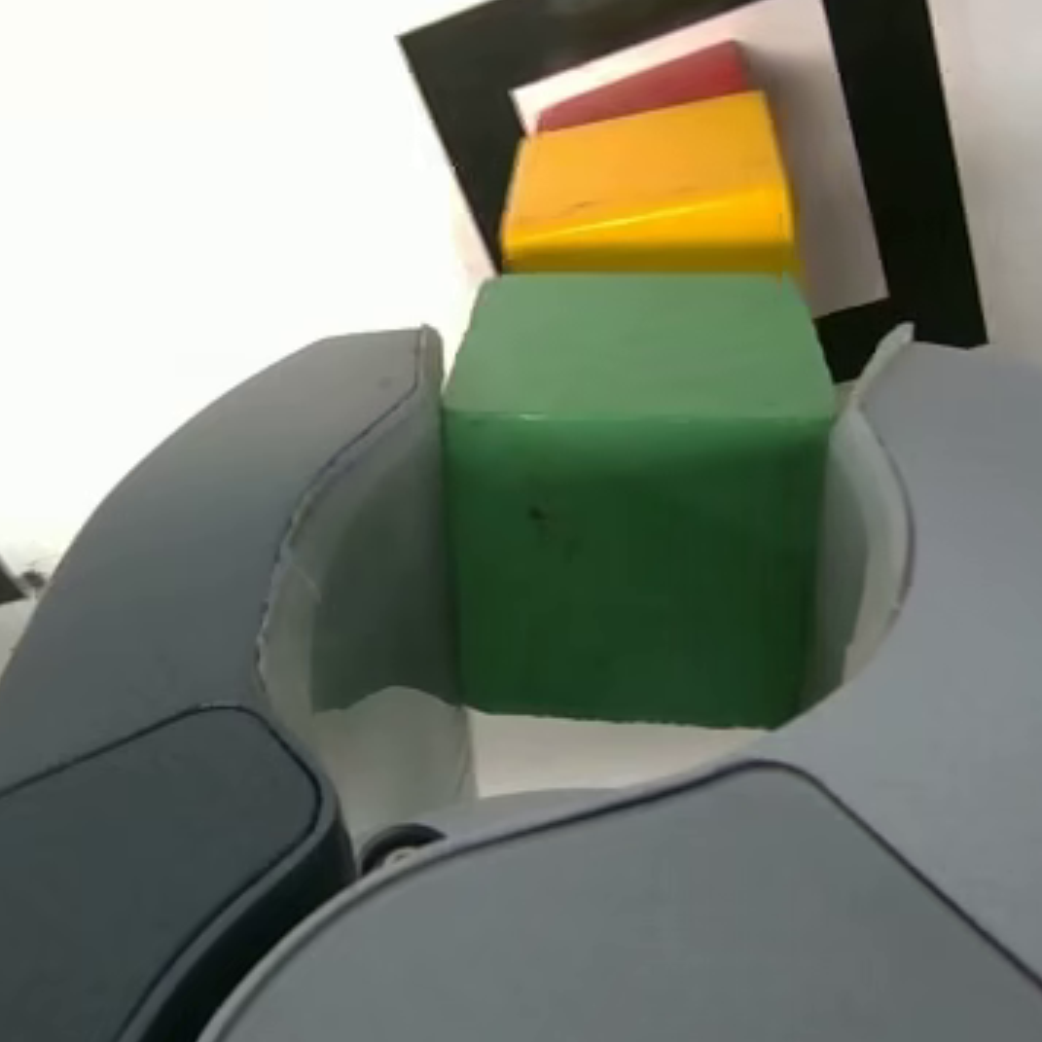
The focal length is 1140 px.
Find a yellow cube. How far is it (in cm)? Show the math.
Position in the image: (678, 185)
Edges: (512, 183), (786, 183)
Size in the image = 786 - 512 = 274 px
True size ~ 4.2 cm
Depth = focal length * true size / size in the image = 1140 * 4.2 / 274 = 17.5 cm
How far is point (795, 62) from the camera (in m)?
0.220
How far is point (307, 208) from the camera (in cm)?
25.2
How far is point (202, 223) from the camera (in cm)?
25.7
